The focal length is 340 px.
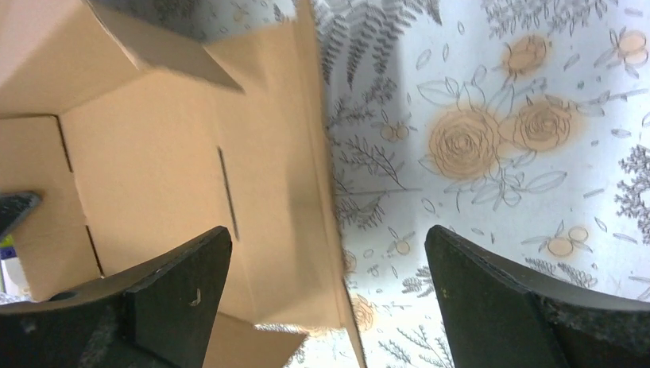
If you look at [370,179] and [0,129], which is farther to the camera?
[0,129]

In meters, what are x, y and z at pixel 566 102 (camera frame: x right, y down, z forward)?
(0.127, -0.043, 0.178)

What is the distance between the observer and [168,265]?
0.10m

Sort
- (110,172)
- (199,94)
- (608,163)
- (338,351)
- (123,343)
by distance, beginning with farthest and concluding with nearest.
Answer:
(110,172), (338,351), (199,94), (608,163), (123,343)

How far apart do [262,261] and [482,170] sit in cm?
14.5

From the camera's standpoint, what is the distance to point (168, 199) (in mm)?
264

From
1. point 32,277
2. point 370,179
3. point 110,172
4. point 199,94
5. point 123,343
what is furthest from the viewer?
point 32,277

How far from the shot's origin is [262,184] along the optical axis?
20.3 centimetres

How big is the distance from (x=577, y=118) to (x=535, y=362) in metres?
0.16

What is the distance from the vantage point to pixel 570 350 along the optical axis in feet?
0.19

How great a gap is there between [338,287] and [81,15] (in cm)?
18.9

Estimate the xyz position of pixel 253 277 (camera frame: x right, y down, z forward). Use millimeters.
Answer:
(-46, 61, 224)

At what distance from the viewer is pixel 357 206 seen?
0.24 m

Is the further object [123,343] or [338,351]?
[338,351]

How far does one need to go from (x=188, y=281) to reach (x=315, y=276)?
106 millimetres

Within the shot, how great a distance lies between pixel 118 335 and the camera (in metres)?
0.07

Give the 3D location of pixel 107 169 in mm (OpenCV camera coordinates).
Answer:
(-197, -13, 312)

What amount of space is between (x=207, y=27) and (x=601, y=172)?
11.73 inches

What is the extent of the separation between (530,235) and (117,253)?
1.180 ft

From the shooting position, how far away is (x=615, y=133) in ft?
0.56

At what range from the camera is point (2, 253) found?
0.48 metres

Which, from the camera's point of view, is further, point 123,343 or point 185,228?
point 185,228

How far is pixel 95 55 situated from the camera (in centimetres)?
20.8
